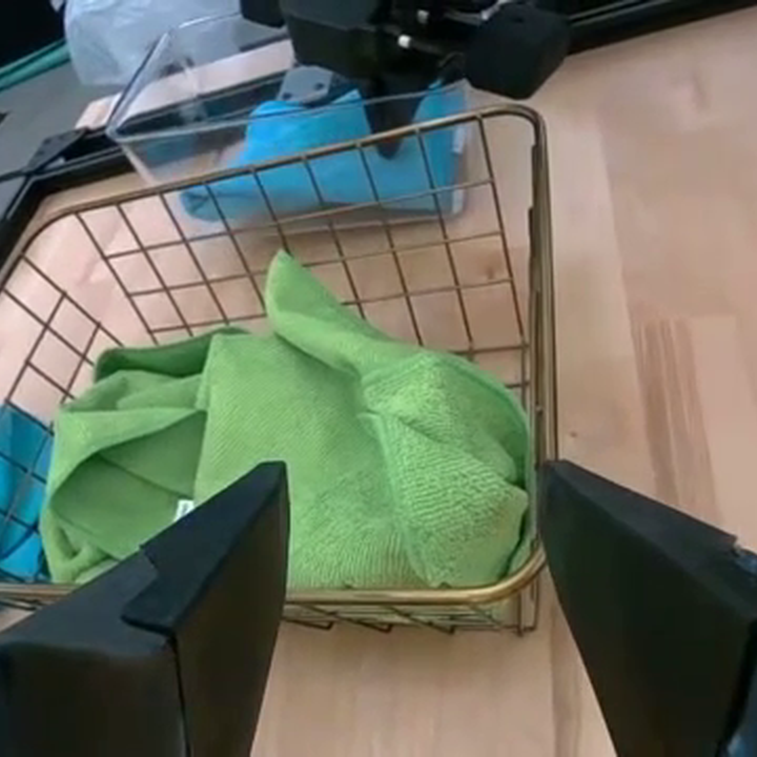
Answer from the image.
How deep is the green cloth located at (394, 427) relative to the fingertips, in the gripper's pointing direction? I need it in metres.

Approximately 0.135 m

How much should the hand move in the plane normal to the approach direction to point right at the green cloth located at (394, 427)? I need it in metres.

Right by 0.005 m, then down by 0.045 m

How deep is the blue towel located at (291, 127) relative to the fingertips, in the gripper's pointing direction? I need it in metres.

Approximately 0.340 m

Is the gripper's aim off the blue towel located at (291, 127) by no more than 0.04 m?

No

